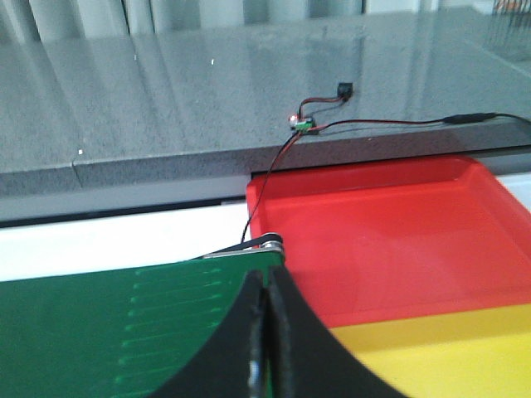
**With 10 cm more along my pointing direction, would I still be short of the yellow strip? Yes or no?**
Yes.

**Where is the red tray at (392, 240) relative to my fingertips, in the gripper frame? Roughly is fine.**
15 cm to the right, 16 cm down, 35 cm forward.

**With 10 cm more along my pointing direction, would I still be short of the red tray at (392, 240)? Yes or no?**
Yes.

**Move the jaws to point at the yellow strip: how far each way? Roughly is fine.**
19 cm to the right, 20 cm down.

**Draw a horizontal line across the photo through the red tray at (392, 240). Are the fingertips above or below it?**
Below.

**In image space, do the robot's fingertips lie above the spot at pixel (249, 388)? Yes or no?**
Yes.

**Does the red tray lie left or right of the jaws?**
Right.

